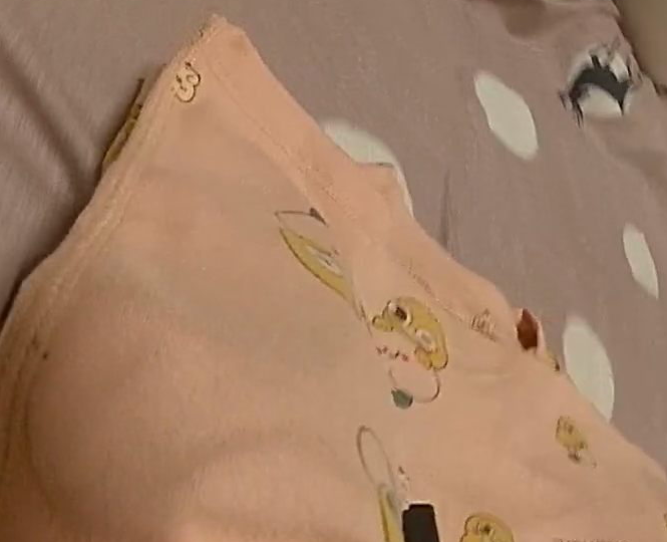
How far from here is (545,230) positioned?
0.384 m

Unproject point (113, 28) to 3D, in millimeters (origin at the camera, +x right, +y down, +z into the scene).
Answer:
(-83, -94, 210)

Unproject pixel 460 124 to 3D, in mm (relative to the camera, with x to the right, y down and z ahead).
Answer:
(75, -90, 359)

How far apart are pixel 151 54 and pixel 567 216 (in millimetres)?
309

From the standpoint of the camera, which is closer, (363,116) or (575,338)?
(363,116)

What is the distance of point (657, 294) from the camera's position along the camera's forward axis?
1.610ft

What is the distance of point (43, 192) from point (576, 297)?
32.8cm

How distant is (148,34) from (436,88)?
19.0 cm

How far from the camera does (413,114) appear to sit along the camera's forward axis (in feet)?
1.082

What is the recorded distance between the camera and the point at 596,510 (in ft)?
0.726

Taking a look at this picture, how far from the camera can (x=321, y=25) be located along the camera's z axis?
306 millimetres

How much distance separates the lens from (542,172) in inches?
16.28

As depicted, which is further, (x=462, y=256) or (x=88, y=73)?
(x=462, y=256)

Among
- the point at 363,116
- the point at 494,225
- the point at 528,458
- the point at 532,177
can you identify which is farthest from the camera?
the point at 532,177

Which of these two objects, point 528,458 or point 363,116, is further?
point 363,116

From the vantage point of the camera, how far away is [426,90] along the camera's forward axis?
0.349 metres

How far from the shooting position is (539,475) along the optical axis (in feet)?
0.719

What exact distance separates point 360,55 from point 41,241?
0.210 metres

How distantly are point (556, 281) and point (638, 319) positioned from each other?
0.417ft

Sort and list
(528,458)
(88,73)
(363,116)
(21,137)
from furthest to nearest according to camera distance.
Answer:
(363,116) > (528,458) > (88,73) > (21,137)

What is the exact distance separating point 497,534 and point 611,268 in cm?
31.8

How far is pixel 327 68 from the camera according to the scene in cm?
29.5

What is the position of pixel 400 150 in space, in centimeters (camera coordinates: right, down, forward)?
(3.3, -6.2, 30.8)
